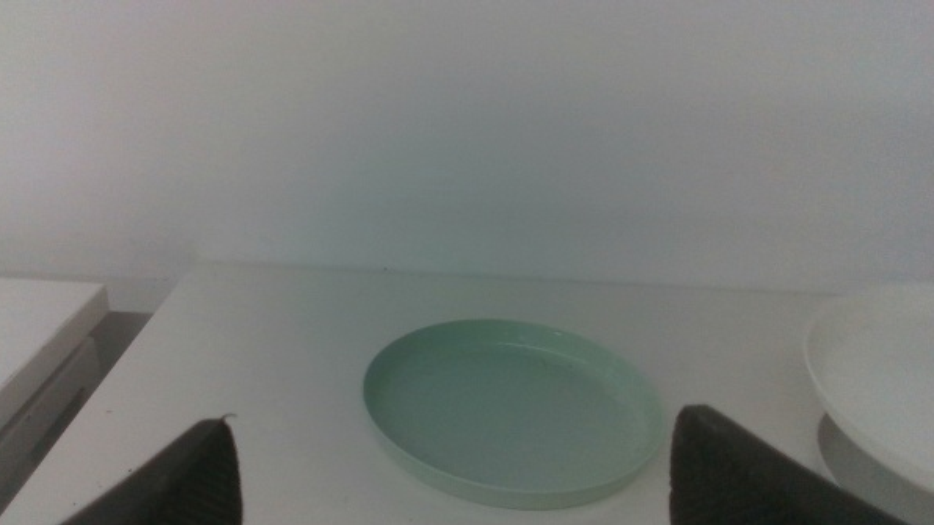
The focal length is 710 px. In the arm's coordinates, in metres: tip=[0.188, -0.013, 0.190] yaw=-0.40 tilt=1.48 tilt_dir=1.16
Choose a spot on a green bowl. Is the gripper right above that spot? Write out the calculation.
Green bowl: pixel (514, 409)
Going straight down, the gripper lands: below the image
Error right in the image ≈ 0.070 m
Error up in the image ≈ 0.288 m
Image right, in the arm's axes = (cos(yaw), sin(yaw)) = (cos(-0.40), sin(-0.40)) = (0.921, -0.389)
Image up, in the arm's axes = (-sin(yaw), cos(yaw)) = (0.389, 0.921)
Move = error right · image right + error up · image up = 0.070 · (0.921, -0.389) + 0.288 · (0.389, 0.921) = (0.177, 0.238) m
New position = tip + move = (0.188, -0.013) + (0.177, 0.238) = (0.365, 0.225) m
Length of the move = √(0.177² + 0.238²) = 0.297 m
Lined up (within 0.02 m)? 0.297 ≥ 0.02, so no
